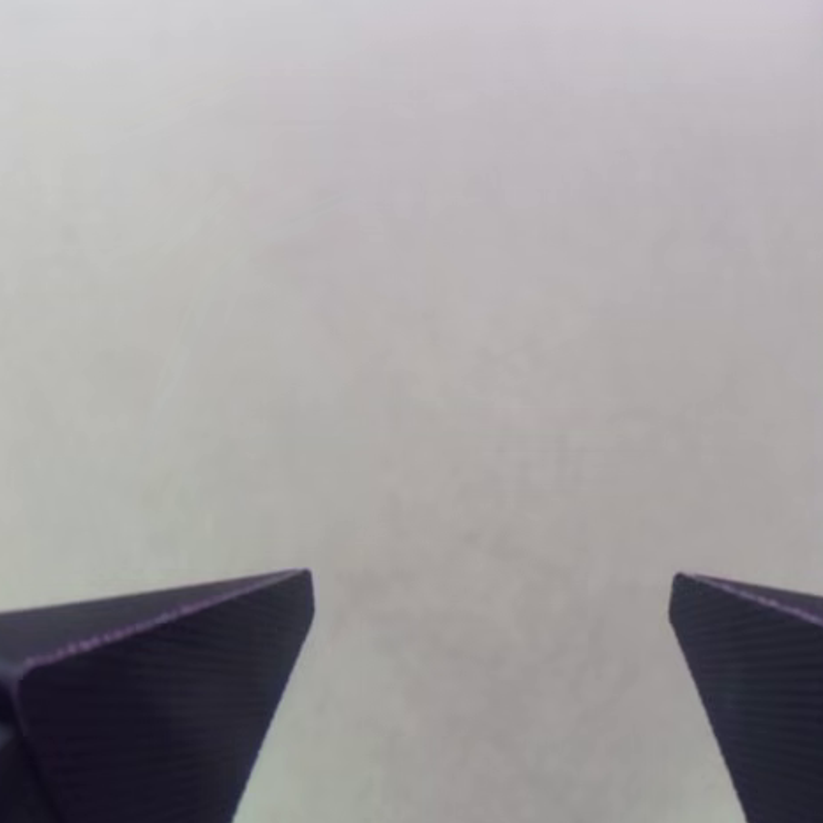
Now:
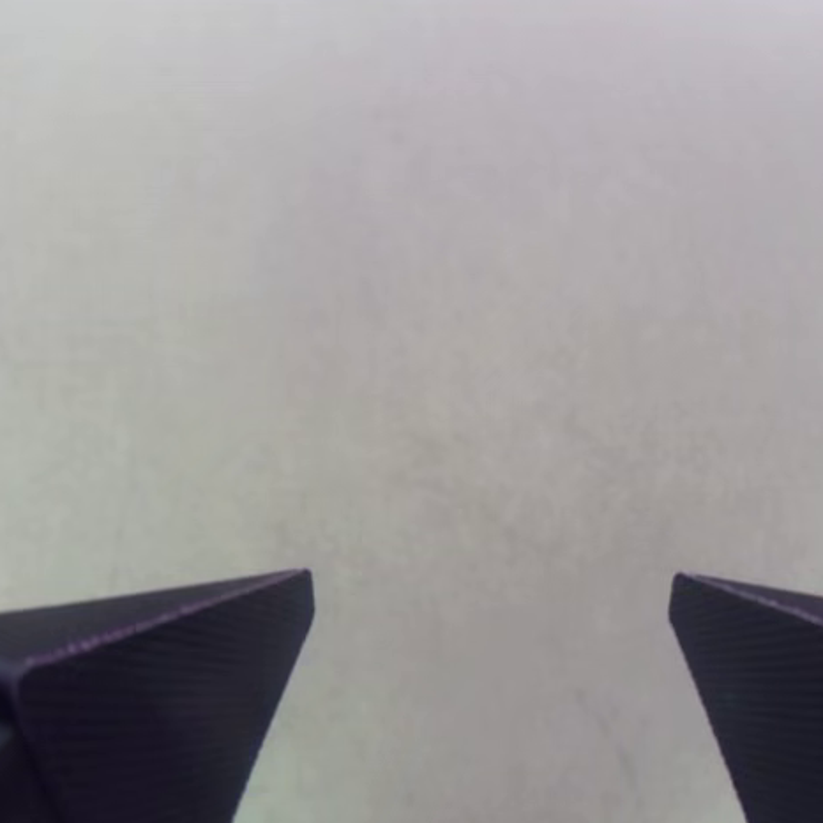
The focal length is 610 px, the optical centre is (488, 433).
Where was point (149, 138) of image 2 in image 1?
[72, 308]
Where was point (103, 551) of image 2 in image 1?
hidden
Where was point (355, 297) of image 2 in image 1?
[283, 451]
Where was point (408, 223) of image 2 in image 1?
[326, 366]
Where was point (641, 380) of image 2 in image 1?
[571, 484]
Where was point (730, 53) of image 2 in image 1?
[660, 96]
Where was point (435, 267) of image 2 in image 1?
[356, 408]
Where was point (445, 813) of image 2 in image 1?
out of view
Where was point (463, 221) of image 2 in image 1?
[380, 355]
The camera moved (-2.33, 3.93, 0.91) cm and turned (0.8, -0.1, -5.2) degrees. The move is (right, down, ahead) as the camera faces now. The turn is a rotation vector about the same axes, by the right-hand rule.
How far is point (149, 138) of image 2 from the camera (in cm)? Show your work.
In image 1: (72, 308)
Lens distortion: too large to triangulate
Depth by eye ≈ 14.4 cm
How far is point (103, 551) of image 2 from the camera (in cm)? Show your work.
In image 1: hidden, so can't triangulate
Depth by eye ≈ 13.0 cm
